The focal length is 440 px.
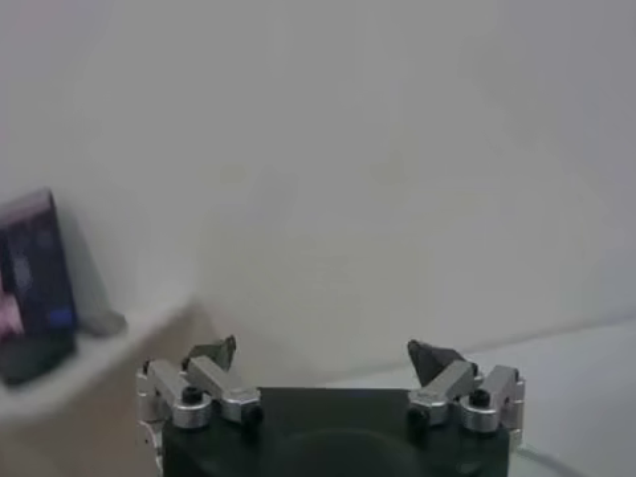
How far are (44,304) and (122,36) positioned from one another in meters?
0.49

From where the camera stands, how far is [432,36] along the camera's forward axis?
61.2 cm

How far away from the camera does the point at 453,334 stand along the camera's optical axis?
2.171 ft

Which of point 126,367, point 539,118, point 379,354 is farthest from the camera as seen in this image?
point 126,367

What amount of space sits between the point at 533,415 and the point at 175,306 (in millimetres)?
529

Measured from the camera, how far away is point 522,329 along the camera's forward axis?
2.089ft

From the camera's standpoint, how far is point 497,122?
0.61 meters

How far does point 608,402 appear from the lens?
0.46 meters

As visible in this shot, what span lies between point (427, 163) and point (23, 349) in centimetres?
59.8

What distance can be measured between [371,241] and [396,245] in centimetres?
3.8

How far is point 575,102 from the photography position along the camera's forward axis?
0.59 m

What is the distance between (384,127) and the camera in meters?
0.64

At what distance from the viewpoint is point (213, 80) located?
690 mm

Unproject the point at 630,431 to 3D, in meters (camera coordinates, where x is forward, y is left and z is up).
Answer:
(0.413, -0.293, -0.181)

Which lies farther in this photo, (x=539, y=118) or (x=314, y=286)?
(x=314, y=286)

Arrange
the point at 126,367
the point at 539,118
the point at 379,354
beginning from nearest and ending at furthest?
1. the point at 539,118
2. the point at 379,354
3. the point at 126,367

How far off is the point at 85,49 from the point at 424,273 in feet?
2.20

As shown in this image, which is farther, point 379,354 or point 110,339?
point 379,354

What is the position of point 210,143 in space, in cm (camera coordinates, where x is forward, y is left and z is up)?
(70.7, 17.6, 15.3)

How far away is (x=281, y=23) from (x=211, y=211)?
1.017 feet

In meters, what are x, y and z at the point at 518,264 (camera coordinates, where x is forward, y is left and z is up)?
(0.629, -0.285, -0.037)

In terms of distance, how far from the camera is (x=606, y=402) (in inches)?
18.09

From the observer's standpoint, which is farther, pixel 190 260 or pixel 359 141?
pixel 190 260
